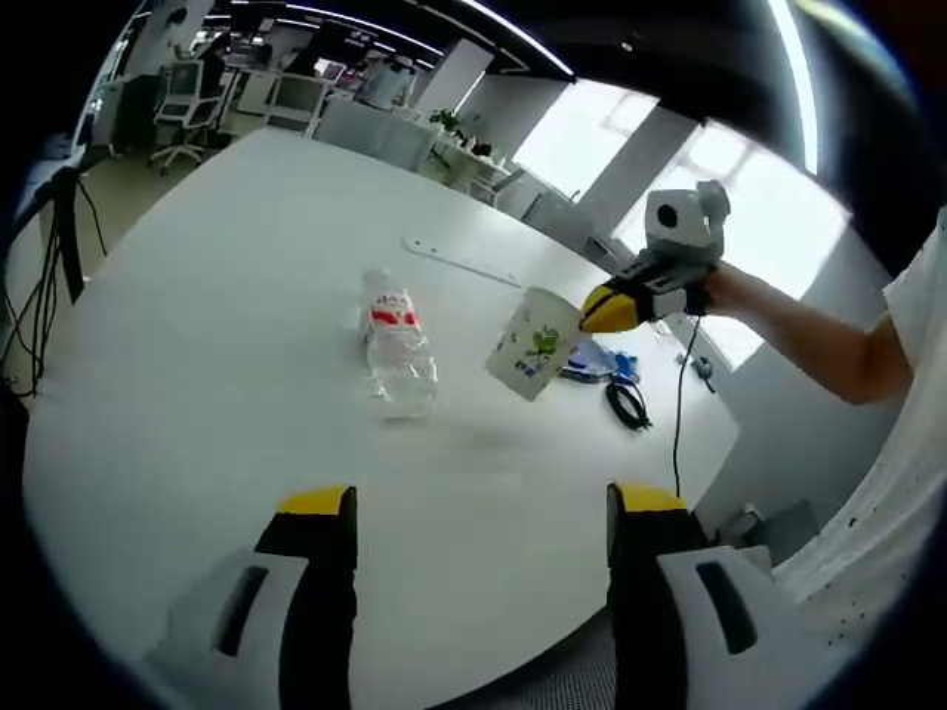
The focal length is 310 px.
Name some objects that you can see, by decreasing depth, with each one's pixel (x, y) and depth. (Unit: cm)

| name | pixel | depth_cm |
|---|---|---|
| green potted plant | [446, 117] | 275.2 |
| white office chair | [487, 193] | 272.7 |
| white office chair | [406, 145] | 95.8 |
| white office chair | [352, 126] | 80.8 |
| blue plastic package | [591, 361] | 57.5 |
| clear plastic bottle | [401, 364] | 26.4 |

